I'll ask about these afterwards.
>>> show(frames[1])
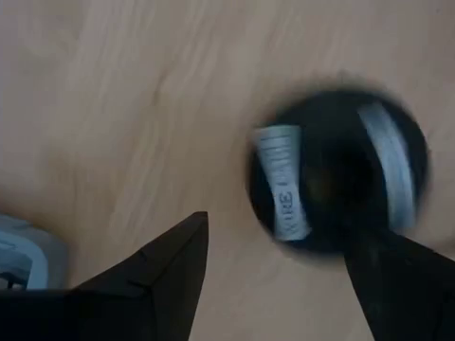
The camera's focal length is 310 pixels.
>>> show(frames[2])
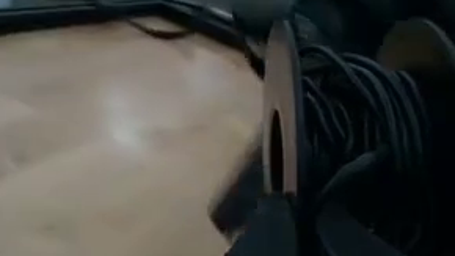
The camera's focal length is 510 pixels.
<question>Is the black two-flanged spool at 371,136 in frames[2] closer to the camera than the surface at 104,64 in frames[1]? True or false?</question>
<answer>True.</answer>
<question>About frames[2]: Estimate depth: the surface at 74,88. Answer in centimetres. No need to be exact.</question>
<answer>42</answer>
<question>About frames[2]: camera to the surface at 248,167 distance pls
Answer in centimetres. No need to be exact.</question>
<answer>23</answer>
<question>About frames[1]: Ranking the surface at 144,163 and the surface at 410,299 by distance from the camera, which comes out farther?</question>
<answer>surface at 144,163</answer>
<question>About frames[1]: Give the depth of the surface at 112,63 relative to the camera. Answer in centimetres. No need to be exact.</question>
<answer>15</answer>
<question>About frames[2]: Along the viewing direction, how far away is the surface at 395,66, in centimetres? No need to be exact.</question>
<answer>14</answer>
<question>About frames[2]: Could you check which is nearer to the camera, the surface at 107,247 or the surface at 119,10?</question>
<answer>surface at 107,247</answer>
